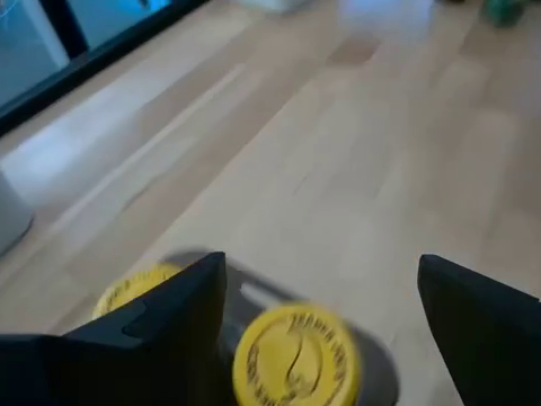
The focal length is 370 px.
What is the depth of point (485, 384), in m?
0.075
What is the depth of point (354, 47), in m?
0.505
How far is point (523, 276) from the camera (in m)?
0.292
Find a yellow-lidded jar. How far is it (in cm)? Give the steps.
Position in the image: (295, 367)
Edges: (236, 354), (357, 354)
Span in the image = 357 - 236 = 121 px
Real span ~ 4.9 cm
Distance from the camera = focal length * real span / span in the image = 370 * 4.9 / 121 = 15.0 cm
